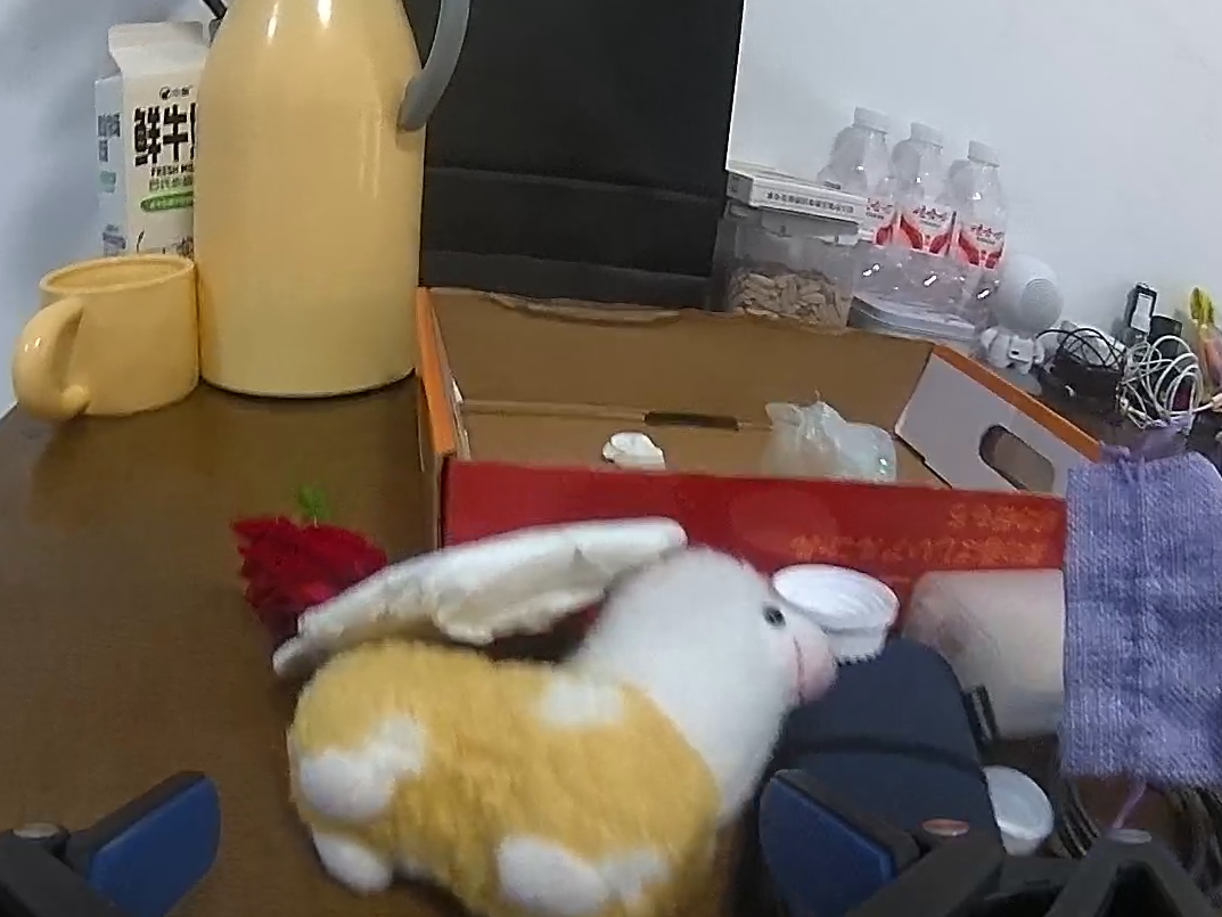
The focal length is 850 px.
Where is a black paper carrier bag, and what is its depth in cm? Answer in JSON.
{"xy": [582, 123], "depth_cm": 54.0}
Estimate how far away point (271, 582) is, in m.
0.255
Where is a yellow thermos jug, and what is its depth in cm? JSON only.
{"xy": [316, 92], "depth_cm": 39.2}
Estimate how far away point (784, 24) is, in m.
0.589
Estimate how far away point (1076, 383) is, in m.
0.693
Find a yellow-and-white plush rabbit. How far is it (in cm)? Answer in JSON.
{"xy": [568, 796], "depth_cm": 15.9}
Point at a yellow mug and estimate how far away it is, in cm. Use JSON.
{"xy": [113, 334], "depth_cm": 42.0}
